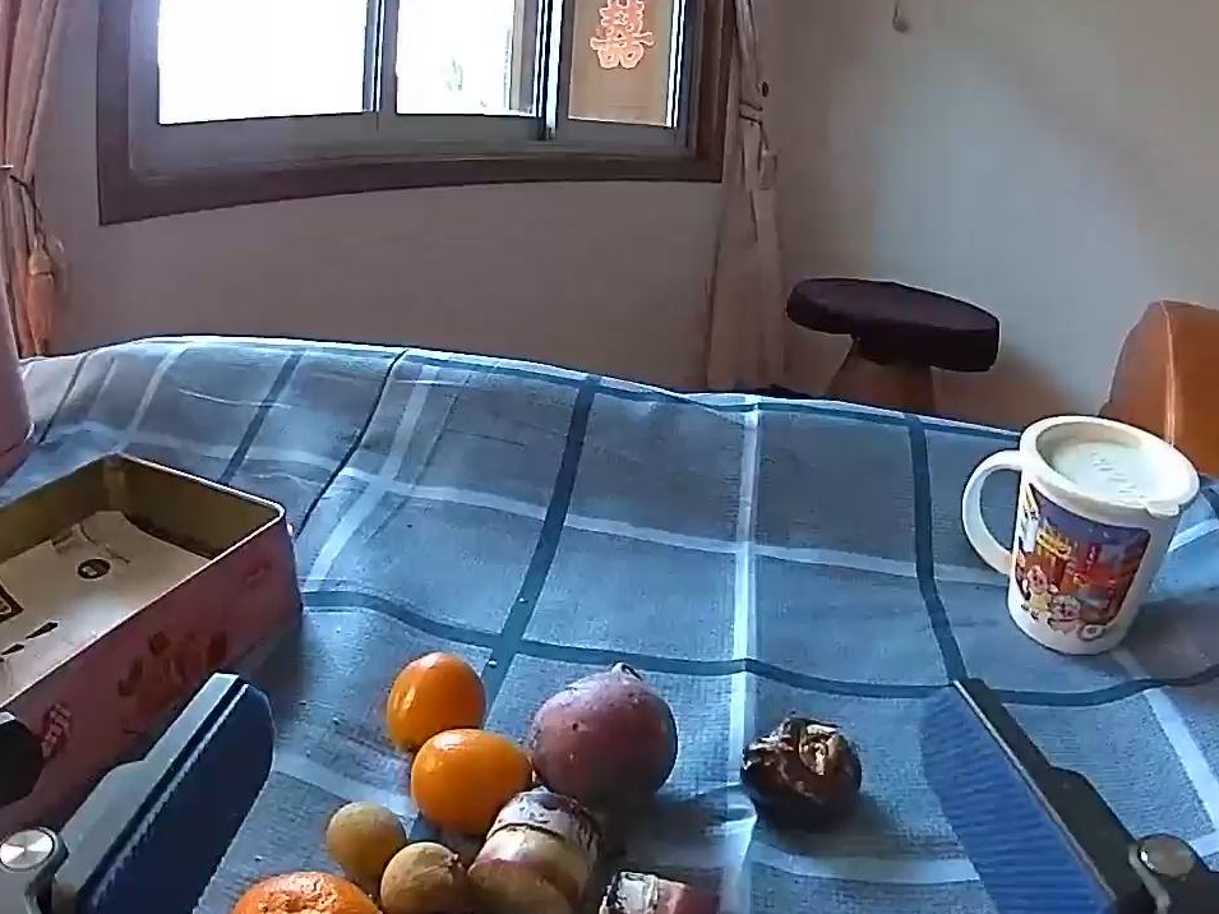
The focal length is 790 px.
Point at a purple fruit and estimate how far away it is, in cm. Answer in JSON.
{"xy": [603, 737], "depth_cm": 23.1}
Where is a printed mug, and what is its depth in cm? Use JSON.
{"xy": [1107, 489], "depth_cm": 31.1}
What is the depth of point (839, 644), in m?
0.349
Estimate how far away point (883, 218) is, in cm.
235.7
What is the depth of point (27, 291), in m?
0.902
